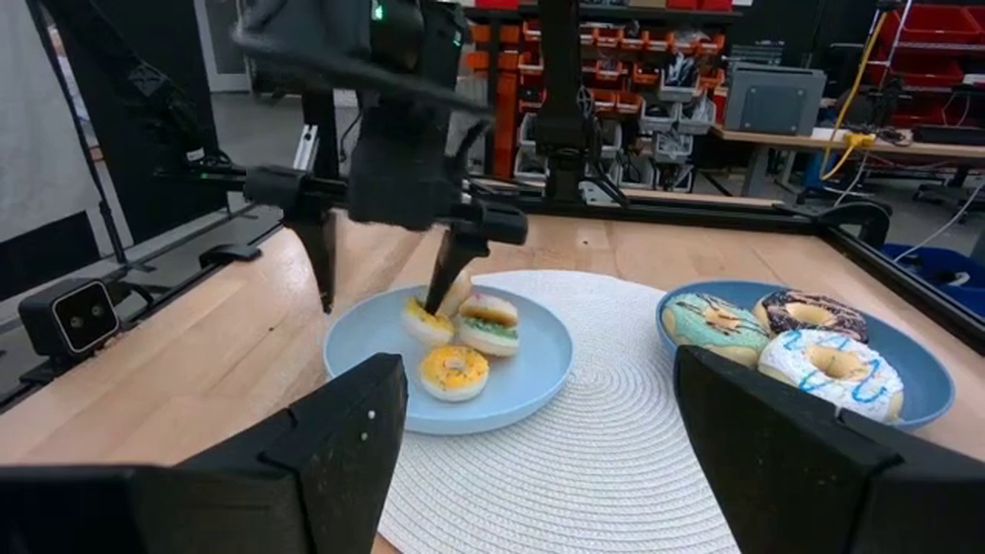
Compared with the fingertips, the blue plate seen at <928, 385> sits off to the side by 11.3 inches right.
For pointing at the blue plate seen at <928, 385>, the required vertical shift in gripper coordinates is down.
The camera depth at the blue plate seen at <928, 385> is 13.3 inches.
